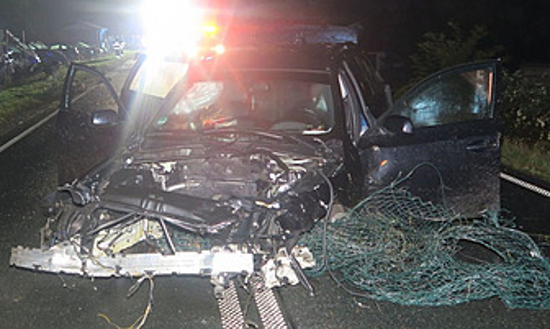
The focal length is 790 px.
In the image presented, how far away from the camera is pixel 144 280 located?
581 centimetres

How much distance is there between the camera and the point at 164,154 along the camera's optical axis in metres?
5.93

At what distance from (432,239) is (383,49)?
26.3m

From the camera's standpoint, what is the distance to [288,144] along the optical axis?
608 centimetres

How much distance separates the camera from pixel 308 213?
5.45 m

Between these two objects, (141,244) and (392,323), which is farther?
(141,244)

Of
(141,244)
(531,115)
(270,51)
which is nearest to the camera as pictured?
(141,244)

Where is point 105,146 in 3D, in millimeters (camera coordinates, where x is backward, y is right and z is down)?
(-7149, -1565, -166)

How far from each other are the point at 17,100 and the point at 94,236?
18.6 metres

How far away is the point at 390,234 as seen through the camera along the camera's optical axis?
6.17 m

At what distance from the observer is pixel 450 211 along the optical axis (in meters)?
6.62

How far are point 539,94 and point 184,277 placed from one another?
8.96 meters

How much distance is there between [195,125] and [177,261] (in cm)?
217

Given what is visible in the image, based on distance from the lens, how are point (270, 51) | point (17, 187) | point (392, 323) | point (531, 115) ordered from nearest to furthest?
point (392, 323), point (270, 51), point (17, 187), point (531, 115)

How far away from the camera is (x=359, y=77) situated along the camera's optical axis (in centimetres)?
753

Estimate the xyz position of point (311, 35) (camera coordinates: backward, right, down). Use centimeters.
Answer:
(-1737, 79, -283)

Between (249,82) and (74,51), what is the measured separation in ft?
145

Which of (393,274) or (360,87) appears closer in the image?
(393,274)

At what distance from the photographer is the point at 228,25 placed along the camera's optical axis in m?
18.2

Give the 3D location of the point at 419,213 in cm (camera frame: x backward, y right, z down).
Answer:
(-647, 115, 39)

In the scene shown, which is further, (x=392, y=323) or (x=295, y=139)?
(x=295, y=139)

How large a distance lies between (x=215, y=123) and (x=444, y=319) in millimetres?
2744

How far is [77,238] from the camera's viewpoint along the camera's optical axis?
528 cm
